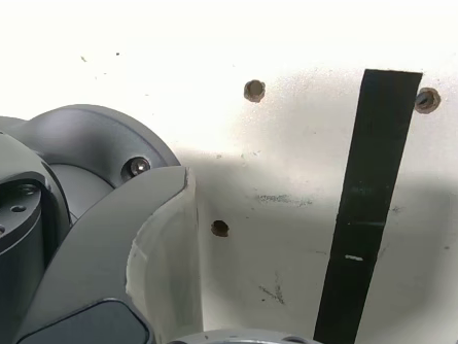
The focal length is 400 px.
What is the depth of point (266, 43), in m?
0.156
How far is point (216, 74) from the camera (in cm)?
16.6
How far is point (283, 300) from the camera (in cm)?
20.3
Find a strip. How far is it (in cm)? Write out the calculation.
Pixel: (367, 208)
Edges: (340, 202), (387, 212)
Size in the image = sqrt((387 - 340)^2 + (212 - 202)^2) = 48 px
True size: about 2.0 cm
Depth = focal length * true size / size in the image = 400 * 2.0 / 48 = 16.7 cm
